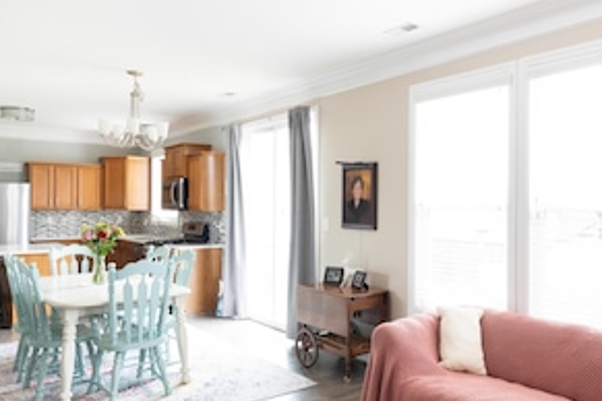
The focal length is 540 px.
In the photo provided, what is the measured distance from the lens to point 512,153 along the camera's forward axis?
352cm

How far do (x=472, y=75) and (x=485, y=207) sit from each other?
3.06 feet

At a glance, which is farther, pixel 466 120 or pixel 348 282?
pixel 348 282

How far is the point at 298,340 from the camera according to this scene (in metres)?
4.80

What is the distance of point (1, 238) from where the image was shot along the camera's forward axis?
8000 millimetres

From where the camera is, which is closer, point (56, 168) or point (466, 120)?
point (466, 120)

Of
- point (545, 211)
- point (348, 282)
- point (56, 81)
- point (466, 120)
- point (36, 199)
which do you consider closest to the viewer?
point (545, 211)

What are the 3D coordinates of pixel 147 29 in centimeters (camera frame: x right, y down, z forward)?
(-104, -117, 420)

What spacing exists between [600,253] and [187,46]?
338 cm

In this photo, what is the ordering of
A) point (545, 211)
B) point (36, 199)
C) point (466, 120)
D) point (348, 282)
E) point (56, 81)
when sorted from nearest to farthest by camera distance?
point (545, 211)
point (466, 120)
point (348, 282)
point (56, 81)
point (36, 199)

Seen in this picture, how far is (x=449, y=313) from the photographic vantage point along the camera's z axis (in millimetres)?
3303

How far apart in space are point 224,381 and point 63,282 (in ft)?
4.88

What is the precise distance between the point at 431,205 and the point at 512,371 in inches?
61.1

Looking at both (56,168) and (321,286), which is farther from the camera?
(56,168)

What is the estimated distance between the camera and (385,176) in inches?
179

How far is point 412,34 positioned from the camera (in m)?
4.01

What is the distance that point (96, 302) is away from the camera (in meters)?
3.70

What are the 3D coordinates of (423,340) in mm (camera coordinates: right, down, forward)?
(761, 864, 3156)

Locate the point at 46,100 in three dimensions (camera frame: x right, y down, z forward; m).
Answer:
(-2.87, -1.09, 6.90)

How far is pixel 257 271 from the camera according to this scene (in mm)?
6587

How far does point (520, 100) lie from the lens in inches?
137

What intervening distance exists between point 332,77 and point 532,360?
126 inches

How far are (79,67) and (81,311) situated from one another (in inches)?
95.5
